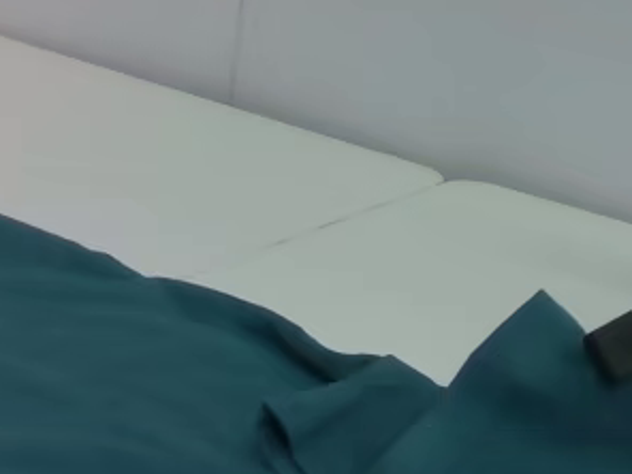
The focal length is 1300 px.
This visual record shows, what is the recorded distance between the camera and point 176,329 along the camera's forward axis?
0.55 meters

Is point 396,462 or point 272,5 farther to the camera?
point 272,5

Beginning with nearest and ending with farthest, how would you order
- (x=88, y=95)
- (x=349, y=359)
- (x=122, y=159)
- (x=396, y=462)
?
1. (x=396, y=462)
2. (x=349, y=359)
3. (x=122, y=159)
4. (x=88, y=95)

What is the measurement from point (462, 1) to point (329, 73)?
4.52 inches

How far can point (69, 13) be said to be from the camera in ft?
3.37

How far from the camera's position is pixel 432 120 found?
889 millimetres

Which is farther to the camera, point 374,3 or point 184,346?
point 374,3

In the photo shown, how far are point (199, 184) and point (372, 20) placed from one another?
20.6cm

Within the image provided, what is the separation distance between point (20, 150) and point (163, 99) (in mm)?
193

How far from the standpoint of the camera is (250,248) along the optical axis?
2.203ft

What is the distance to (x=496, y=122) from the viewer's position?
0.86 meters

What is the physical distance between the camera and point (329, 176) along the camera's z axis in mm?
828

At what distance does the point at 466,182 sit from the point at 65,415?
452 millimetres

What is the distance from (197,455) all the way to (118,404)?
4.4 centimetres

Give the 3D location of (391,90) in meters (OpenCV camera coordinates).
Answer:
(0.052, -0.101, 0.900)

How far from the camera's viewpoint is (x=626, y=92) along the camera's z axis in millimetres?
816

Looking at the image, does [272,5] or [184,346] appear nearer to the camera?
[184,346]

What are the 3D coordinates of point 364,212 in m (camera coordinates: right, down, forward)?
(0.028, -0.014, 0.763)

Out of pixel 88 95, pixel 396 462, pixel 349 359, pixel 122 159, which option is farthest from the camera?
pixel 88 95

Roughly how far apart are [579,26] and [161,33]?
32.9 cm

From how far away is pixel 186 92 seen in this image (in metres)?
0.99

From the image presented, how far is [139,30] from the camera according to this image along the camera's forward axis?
996mm

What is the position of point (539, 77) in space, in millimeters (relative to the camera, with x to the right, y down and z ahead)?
(145, -103, 843)
